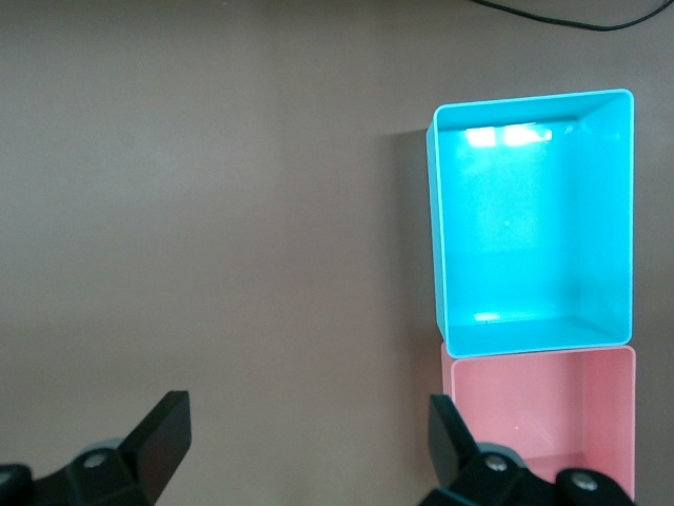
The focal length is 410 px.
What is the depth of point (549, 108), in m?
0.53
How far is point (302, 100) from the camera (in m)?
0.59
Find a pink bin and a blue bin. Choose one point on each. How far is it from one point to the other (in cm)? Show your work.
Pink bin: pixel (558, 406), depth ≈ 63.1 cm
Blue bin: pixel (530, 174), depth ≈ 59.5 cm
Gap in the image plane ≈ 36.0 cm
Depth gap = 63.1 - 59.5 = 3.6 cm
Straight-line distance = sqrt(gap in the image plane^2 + depth gap^2) = sqrt(36.0^2 + 3.6^2) = 36.2 cm
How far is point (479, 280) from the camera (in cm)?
61.6
